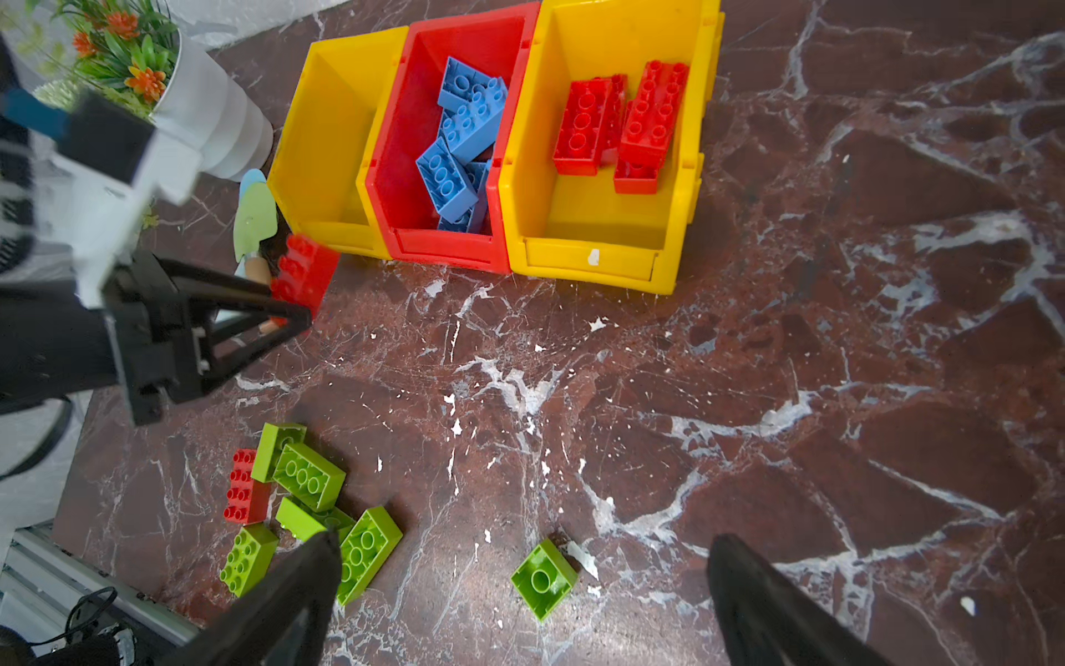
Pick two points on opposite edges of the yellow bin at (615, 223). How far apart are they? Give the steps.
Actual size: about 12.0 cm
Opposite edges: (514, 122), (698, 148)
Apparent size = sqrt((698 - 514)^2 + (148 - 122)^2) = 186 px
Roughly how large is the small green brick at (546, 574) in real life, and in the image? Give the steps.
Actual size: about 3.7 cm
Opposite edges: (524, 600), (563, 557)
Apparent size = sqrt((563 - 524)^2 + (600 - 557)^2) = 58 px
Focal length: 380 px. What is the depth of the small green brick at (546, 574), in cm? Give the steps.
Depth = focal length * actual size / apparent size = 380 * 3.7 / 58 = 24.2 cm
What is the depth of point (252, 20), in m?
0.574
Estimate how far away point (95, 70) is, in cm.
36.4
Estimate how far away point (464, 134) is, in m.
0.312
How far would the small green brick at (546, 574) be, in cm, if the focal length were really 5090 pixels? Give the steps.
Depth = focal length * actual size / apparent size = 5090 * 3.7 / 58 = 324.7 cm
